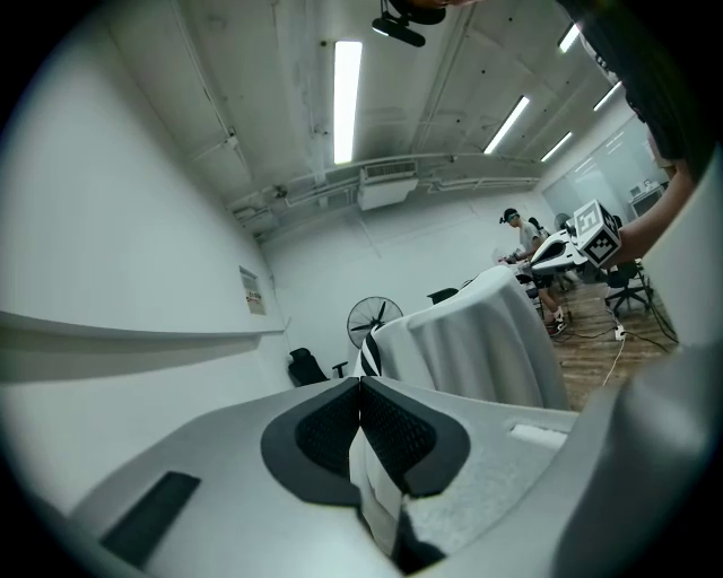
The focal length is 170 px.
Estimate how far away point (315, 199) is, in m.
2.591
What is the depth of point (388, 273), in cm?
287.7
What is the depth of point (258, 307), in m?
1.861
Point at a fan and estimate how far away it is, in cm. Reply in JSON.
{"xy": [373, 318], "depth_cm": 236.8}
